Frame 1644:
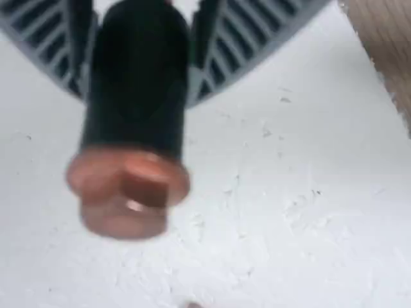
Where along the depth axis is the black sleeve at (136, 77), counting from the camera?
4.0 in from the camera.
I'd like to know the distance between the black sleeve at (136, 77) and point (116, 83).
Looks like 0.3 in.
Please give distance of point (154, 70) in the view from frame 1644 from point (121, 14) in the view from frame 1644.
My estimate is 1.1 in.
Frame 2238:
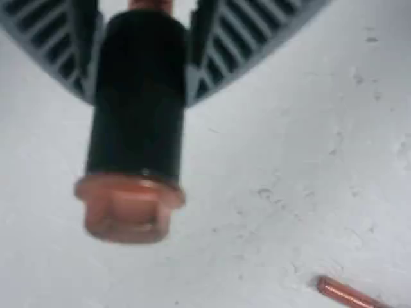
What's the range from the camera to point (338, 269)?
Approximately 8.5 in.
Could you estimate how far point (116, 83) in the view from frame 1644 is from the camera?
4.0 in from the camera.
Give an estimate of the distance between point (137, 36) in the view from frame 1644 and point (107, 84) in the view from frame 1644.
I'd say 0.9 in.
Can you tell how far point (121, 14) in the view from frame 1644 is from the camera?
Around 4.5 in.
